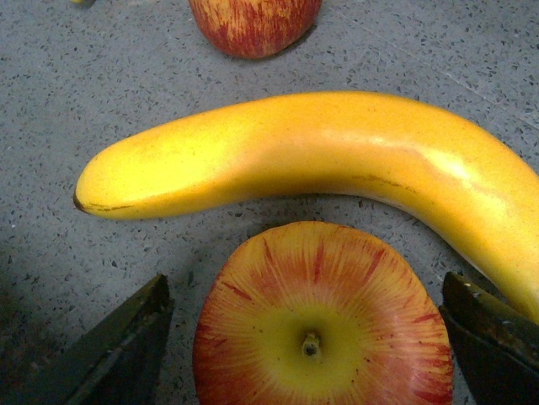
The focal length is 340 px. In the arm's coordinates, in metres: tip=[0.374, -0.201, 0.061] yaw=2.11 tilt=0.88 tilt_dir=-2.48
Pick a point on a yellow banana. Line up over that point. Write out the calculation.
Yellow banana: at (401, 152)
Going straight down, the gripper lands at: (298, 278)
Offset right in the picture ≈ 0.036 m
Offset up in the picture ≈ 0.043 m
Picture right, in the arm's axes = (cos(yaw), sin(yaw)) = (cos(2.11), sin(2.11)) = (-0.513, 0.858)
Picture up, in the arm's axes = (-sin(yaw), cos(yaw)) = (-0.858, -0.513)
Move = offset right * picture right + offset up * picture up = 0.036 * (-0.513, 0.858) + 0.043 * (-0.858, -0.513) = (-0.055, 0.009) m
Goal = tip + move = (0.374, -0.201) + (-0.055, 0.009) = (0.319, -0.192) m
Length of the move = sqrt((-0.055)^2 + 0.009^2) = 0.056 m
Lined up before moving (within 0.02 m)? 0.056 >= 0.02, so no
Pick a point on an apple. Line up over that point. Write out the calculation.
Apple: at (318, 316)
Going straight down, the gripper lands at: (298, 278)
Offset right in the picture ≈ 0.006 m
Offset up in the picture ≈ -0.012 m
Picture right, in the arm's axes = (cos(yaw), sin(yaw)) = (cos(2.11), sin(2.11)) = (-0.513, 0.858)
Picture up, in the arm's axes = (-sin(yaw), cos(yaw)) = (-0.858, -0.513)
Move = offset right * picture right + offset up * picture up = 0.006 * (-0.513, 0.858) + (-0.012) * (-0.858, -0.513) = (0.007, 0.011) m
Goal = tip + move = (0.374, -0.201) + (0.007, 0.011) = (0.381, -0.190) m
Length of the move = sqrt(0.007^2 + 0.011^2) = 0.013 m
Lined up before moving (within 0.02 m)? 0.013 < 0.02, so yes
